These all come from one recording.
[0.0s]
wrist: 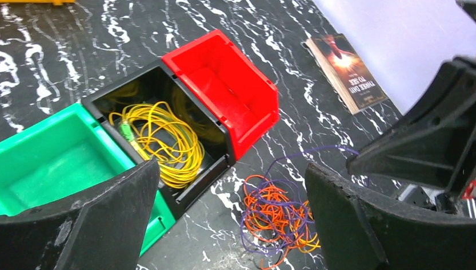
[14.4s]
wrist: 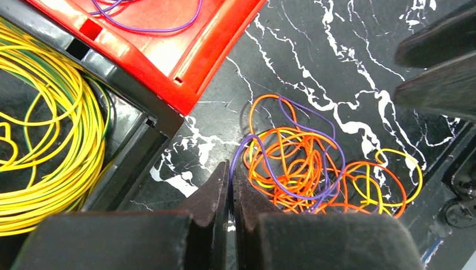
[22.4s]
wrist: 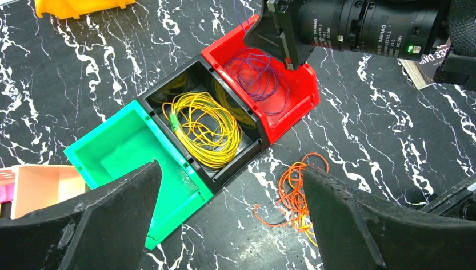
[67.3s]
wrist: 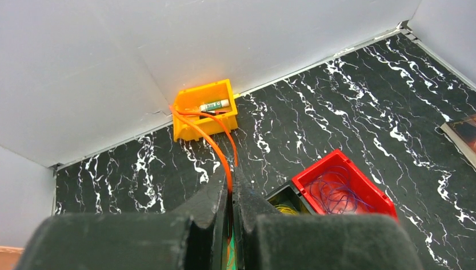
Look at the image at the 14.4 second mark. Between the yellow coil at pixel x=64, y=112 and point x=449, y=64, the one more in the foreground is point x=449, y=64.
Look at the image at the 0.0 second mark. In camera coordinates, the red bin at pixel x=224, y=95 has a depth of 45 cm.
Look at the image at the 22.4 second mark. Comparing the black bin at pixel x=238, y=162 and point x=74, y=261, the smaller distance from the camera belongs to point x=74, y=261.
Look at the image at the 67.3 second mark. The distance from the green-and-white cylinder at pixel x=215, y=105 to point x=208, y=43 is 17 cm.
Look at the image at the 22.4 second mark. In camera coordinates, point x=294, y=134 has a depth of 45 cm.
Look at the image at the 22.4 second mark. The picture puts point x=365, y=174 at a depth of 44 cm.
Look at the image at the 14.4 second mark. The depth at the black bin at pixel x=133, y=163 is 15 cm.
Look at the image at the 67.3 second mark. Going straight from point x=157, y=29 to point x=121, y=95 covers 19 cm.
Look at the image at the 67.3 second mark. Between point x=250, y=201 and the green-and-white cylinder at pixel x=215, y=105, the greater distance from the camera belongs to the green-and-white cylinder at pixel x=215, y=105.
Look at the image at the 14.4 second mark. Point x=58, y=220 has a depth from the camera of 3 cm.
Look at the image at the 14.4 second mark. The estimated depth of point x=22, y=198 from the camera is 13 cm.
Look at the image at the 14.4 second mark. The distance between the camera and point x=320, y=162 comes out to 22 cm.
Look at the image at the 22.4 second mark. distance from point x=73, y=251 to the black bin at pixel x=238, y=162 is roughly 32 cm
